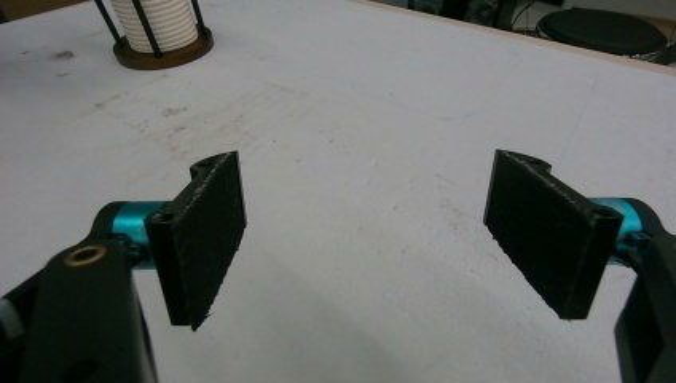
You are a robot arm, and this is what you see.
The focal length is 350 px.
Need the farther of the spot at (214, 209) and the spot at (590, 107) from the camera.
Probably the spot at (590, 107).
Find the real distance, not the image one, between the spot at (590, 107) and the spot at (393, 225). Give it in centimetres.
Around 22.3 centimetres.
what is distance of the spot at (641, 75) to the camera
Give it in centimetres.
33.1 centimetres or so.
I'm trying to figure out if the spot at (638, 345) or the spot at (393, 225) is closer to the camera. Which?
The spot at (638, 345), I think.
Is the spot at (106, 50) nearer the camera than the spot at (78, 249), or is it the reverse?
It's the spot at (78, 249).
Please determine how far apart the spot at (106, 50) and the spot at (638, 345) are. Give it in centimetres.
Looks like 50.8 centimetres.
Report the point-to-point distance between the spot at (214, 209) and the spot at (78, 249). Give it in centimetres.
Around 3.0 centimetres, point to point.
